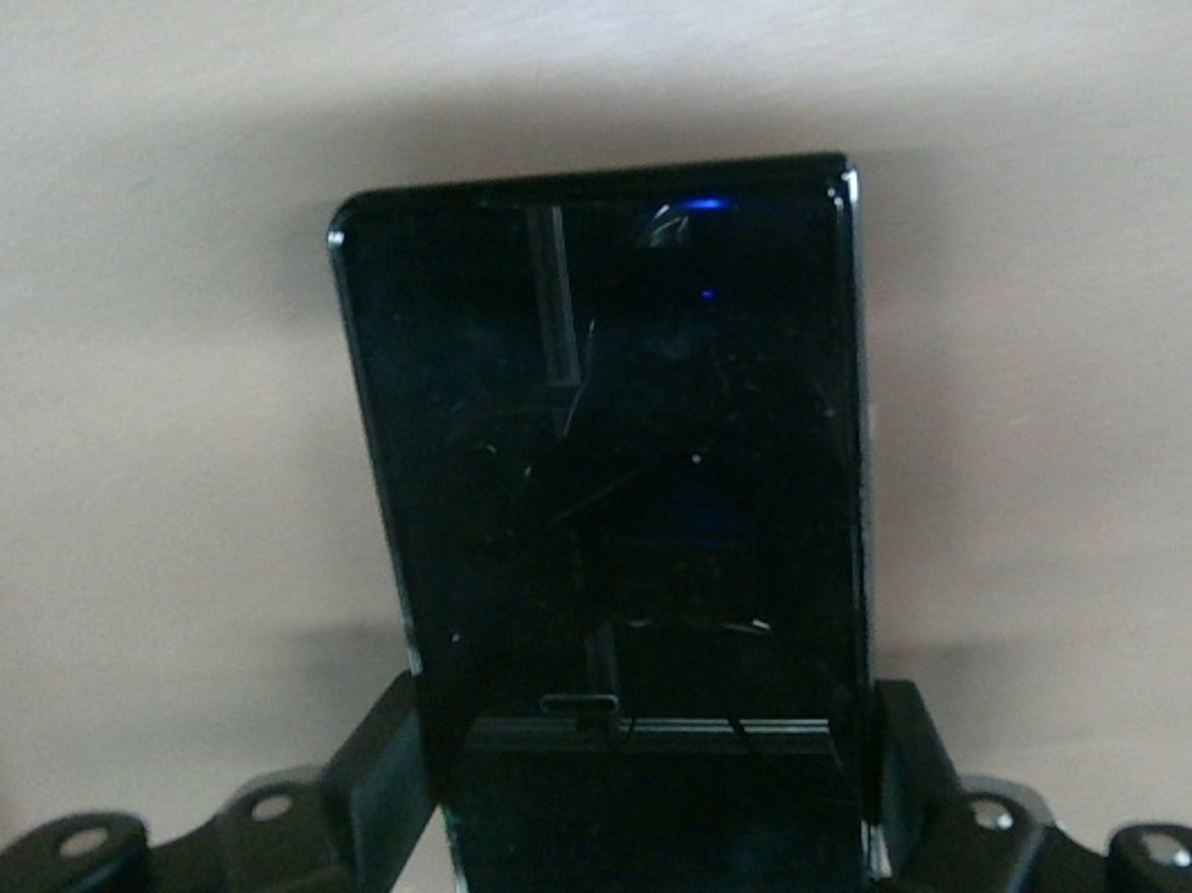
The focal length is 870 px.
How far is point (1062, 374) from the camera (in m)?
0.138
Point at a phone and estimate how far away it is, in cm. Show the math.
Pixel: (610, 361)
Opposite edges: (395, 554), (865, 539)
Span in pixels = sqrt((865 - 395)**2 + (554 - 539)**2) = 470 px
Actual span ~ 7.0 cm
Depth = focal length * actual span / span in pixels = 870 * 7.0 / 470 = 13.0 cm
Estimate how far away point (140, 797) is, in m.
0.159
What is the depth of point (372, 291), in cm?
11.7
